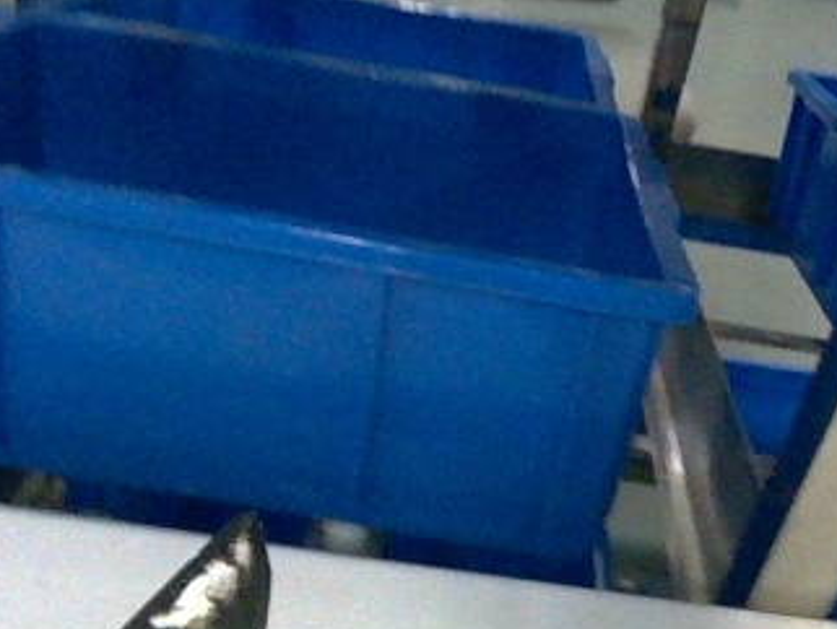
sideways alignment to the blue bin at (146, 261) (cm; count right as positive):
-17.3
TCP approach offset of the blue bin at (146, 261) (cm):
35.9
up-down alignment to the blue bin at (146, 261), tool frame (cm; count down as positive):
15.6
